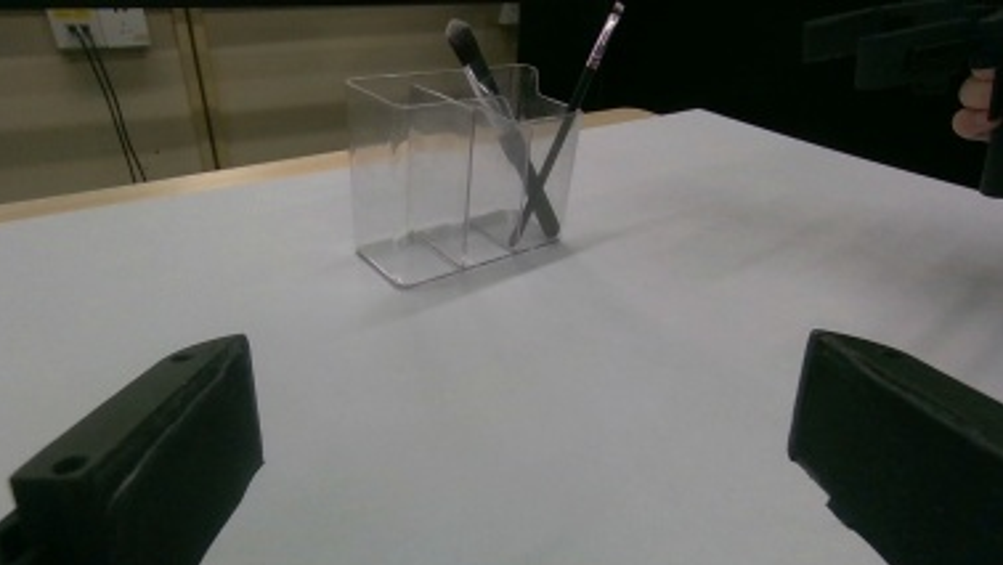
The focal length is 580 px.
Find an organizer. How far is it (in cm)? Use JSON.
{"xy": [460, 168], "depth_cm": 30.1}
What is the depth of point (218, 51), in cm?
134.9
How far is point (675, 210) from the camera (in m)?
0.438
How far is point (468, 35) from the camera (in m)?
0.332
